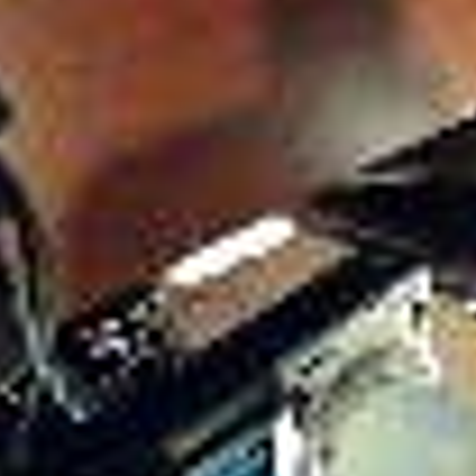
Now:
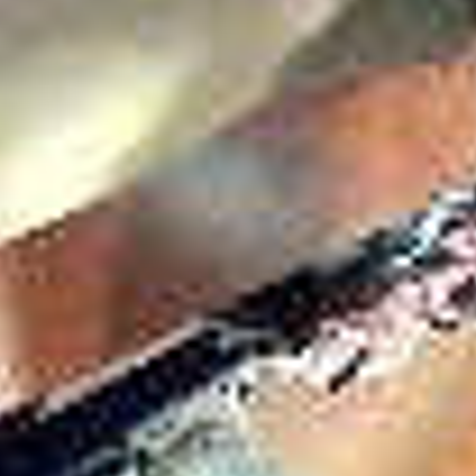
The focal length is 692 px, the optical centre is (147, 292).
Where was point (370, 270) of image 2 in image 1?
out of view
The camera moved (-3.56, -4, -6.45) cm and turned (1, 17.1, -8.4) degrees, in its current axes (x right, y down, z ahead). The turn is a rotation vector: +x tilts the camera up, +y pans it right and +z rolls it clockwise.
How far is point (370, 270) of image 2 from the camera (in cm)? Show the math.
Match in image 1: out of view, so can't triangulate
Estimated depth: about 86.2 cm
